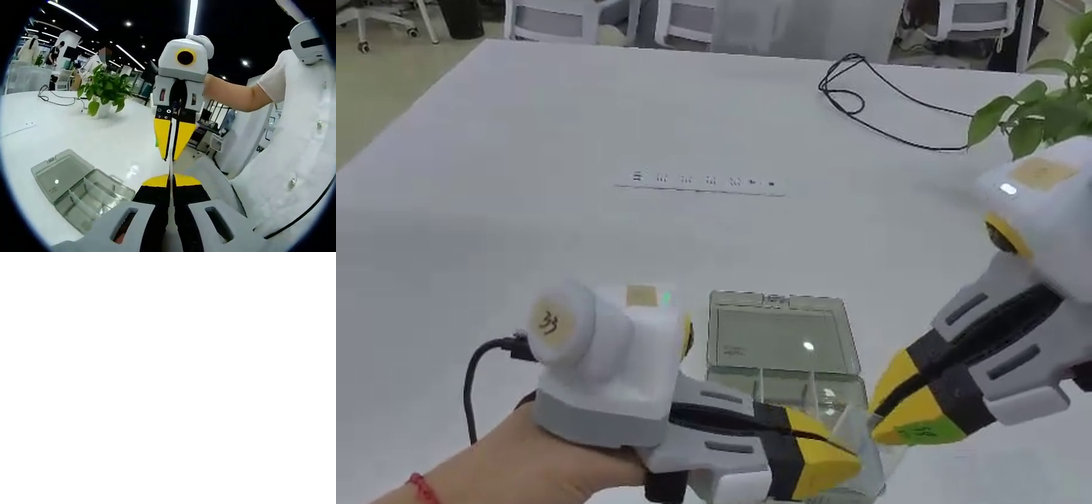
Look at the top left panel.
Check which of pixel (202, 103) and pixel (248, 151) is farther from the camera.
pixel (248, 151)

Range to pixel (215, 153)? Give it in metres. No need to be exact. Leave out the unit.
2.8

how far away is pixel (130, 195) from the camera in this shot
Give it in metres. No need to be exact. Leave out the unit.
0.2

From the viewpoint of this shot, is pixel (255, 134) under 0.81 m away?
No.

